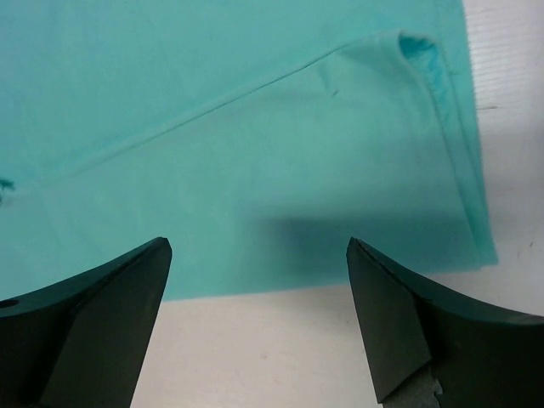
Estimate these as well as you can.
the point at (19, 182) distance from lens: 0.315 meters.
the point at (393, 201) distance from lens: 0.198 meters.
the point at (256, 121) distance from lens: 0.217 meters.
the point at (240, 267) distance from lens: 0.247 meters.
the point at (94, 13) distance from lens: 0.242 meters.
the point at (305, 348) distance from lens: 0.244 meters.
